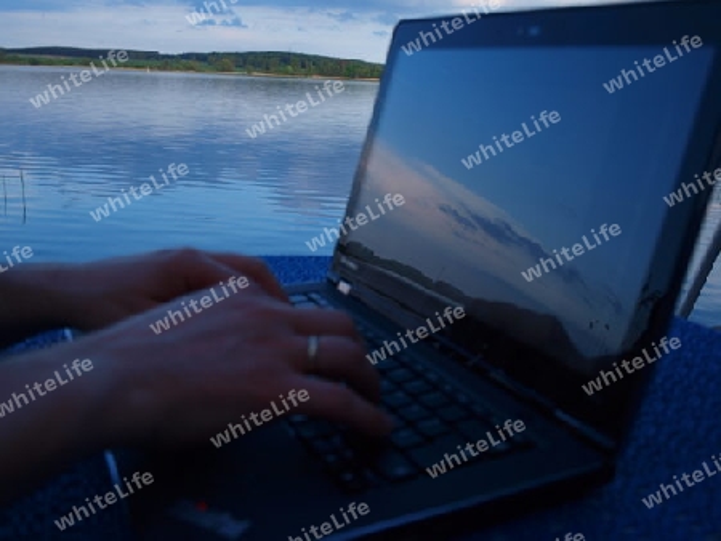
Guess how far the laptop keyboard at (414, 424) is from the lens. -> Somewhere near 69.9 cm.
